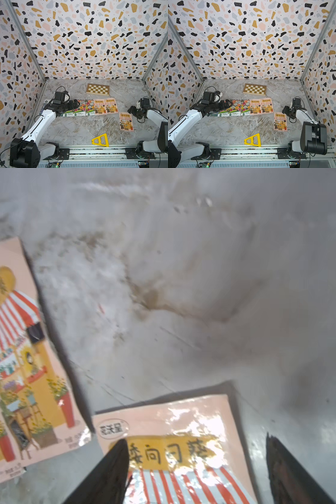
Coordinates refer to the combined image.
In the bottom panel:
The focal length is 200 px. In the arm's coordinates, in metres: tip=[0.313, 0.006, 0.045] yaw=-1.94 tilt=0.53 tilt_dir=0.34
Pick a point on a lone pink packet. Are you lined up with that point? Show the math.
Lone pink packet: pixel (178, 455)
Spot straight below the gripper: (217, 420)
Gap right in the picture: about -0.027 m
Gap up in the picture: about -0.028 m
Picture right, in the arm's axes = (cos(yaw), sin(yaw)) = (cos(-1.94), sin(-1.94)) = (-0.361, -0.933)
Picture up, in the arm's axes = (-sin(yaw), cos(yaw)) = (0.933, -0.361)
Move = gap right * picture right + gap up * picture up = -0.027 * (-0.361, -0.933) + (-0.028) * (0.933, -0.361) = (-0.016, 0.035) m
Target = tip + move = (0.313, 0.006) + (-0.016, 0.035) = (0.297, 0.041) m
Length of the move = sqrt((-0.016)^2 + 0.035^2) = 0.038 m
Lined up (within 0.02 m)? 0.038 >= 0.02, so no
